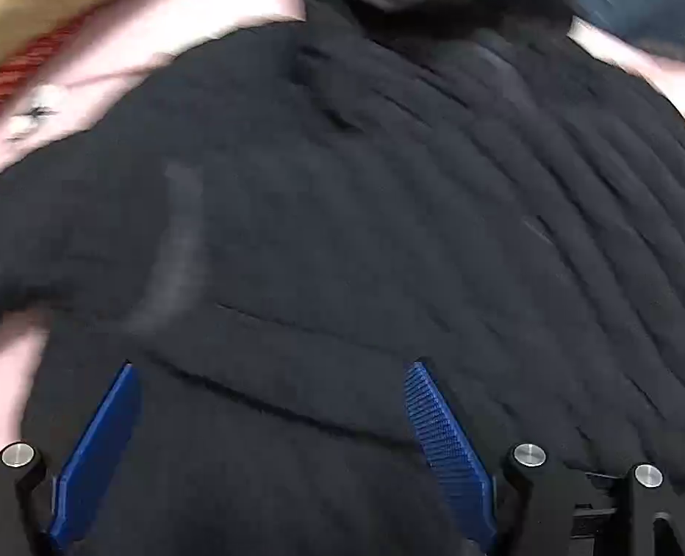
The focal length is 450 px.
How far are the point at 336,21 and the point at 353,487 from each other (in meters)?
0.30

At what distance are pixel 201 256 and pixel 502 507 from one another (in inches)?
7.97

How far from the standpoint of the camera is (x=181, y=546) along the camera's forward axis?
0.19 meters

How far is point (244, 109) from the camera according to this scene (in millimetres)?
280

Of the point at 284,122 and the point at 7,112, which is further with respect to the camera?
the point at 7,112

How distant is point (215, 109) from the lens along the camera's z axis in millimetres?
276

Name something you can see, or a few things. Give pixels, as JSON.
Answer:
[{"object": "jacket", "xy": [420, 223]}]

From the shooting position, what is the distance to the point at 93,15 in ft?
1.40

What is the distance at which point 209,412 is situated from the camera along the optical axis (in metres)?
0.21

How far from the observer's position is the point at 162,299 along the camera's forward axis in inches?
9.04

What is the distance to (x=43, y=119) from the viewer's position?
0.38 metres

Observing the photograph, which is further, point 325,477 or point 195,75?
point 195,75

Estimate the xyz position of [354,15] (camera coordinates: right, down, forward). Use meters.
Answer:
(0.015, -0.191, 0.294)

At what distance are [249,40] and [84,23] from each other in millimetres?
297

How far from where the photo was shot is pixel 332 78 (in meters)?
0.28

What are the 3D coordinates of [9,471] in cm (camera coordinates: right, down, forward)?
(-5.4, 3.5, 5.6)

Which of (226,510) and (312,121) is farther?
(312,121)

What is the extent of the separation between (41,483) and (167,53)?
427 mm
